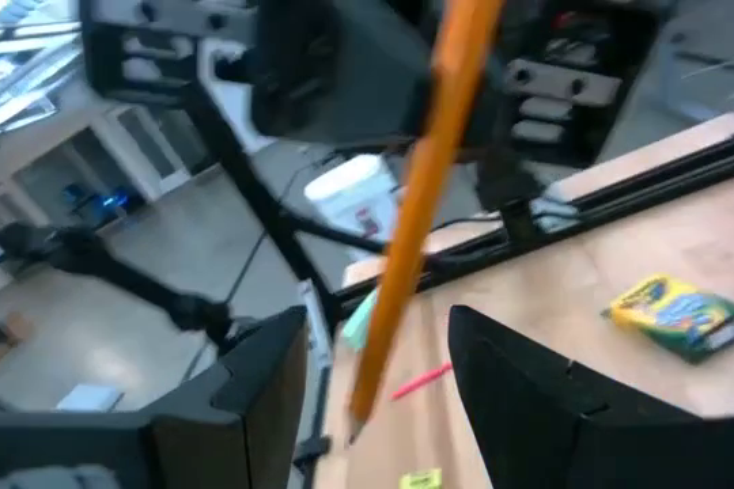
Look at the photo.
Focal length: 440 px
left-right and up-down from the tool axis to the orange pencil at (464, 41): 1.0cm right, 6.2cm up
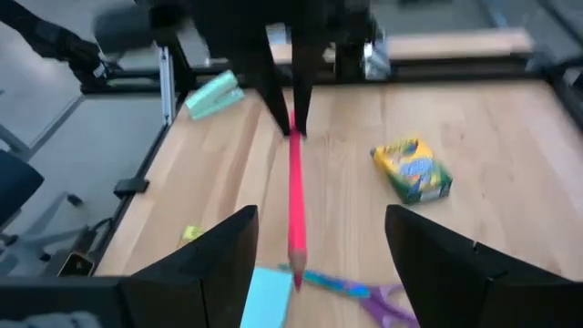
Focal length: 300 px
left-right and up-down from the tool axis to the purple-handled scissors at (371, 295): 8.2cm right, 21.0cm down
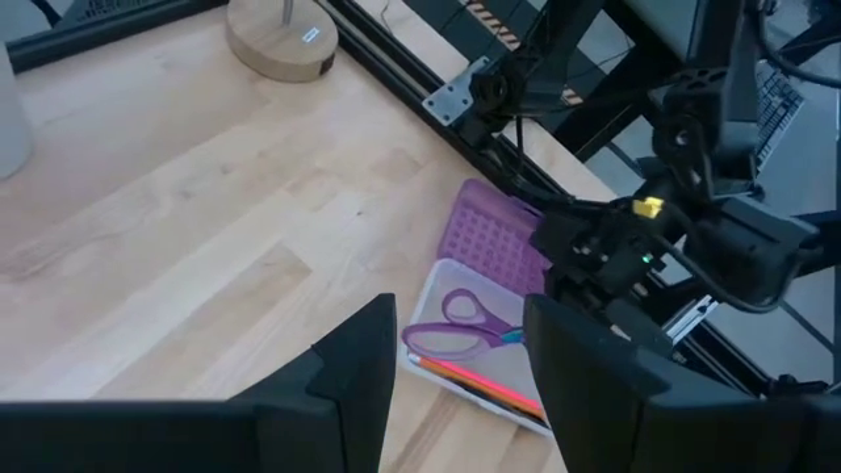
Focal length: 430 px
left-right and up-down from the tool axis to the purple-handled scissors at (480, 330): 5.2cm right, 20.4cm down
